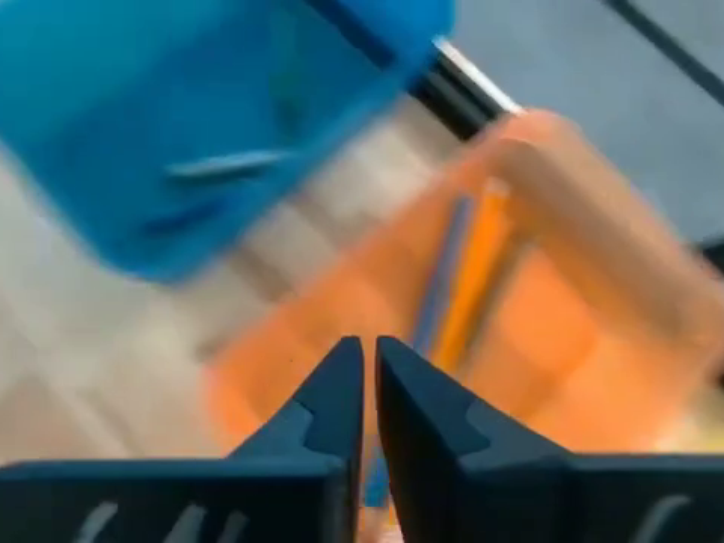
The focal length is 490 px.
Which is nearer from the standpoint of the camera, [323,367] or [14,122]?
[323,367]

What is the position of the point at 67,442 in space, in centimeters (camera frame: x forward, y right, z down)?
(20.5, -13.0, 7.6)

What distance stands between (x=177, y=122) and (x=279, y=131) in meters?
0.05

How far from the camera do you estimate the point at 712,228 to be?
4.332ft

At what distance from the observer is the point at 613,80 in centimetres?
138.7

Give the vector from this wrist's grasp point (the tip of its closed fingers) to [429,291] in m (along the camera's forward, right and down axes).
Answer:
(0.145, 0.031, -0.009)

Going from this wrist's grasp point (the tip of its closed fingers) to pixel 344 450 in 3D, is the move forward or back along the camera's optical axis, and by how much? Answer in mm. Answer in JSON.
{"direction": "back", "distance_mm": 50}

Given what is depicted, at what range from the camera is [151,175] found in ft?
0.79

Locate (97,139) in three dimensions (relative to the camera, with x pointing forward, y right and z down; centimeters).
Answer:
(23.7, -13.4, -6.7)

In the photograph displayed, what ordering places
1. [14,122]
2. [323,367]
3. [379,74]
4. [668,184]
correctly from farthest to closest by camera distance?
[668,184] > [379,74] > [14,122] > [323,367]

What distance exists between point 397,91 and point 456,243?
0.270 ft

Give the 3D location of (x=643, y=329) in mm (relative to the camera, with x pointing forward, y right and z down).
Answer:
(274, 150, 31)

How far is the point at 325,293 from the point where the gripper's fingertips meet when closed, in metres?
0.14

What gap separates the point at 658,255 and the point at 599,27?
145.9 centimetres

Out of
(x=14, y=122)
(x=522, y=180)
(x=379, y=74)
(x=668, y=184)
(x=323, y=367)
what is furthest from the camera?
(x=668, y=184)

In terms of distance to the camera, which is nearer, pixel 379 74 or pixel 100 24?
pixel 100 24

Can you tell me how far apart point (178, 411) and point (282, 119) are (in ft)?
0.51

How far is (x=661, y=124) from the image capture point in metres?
1.39

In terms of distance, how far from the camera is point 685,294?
0.26 m

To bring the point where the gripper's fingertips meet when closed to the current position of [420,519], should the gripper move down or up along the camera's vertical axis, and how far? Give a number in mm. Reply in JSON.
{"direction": "down", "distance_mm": 18}

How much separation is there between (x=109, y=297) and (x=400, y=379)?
188mm

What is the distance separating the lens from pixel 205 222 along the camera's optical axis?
0.24 meters

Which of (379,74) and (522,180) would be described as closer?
(522,180)

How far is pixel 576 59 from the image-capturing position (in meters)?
1.38

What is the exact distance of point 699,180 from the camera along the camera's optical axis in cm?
136.1

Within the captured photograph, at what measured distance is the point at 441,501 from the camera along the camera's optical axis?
64 mm

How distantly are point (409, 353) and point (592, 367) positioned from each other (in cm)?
20.3
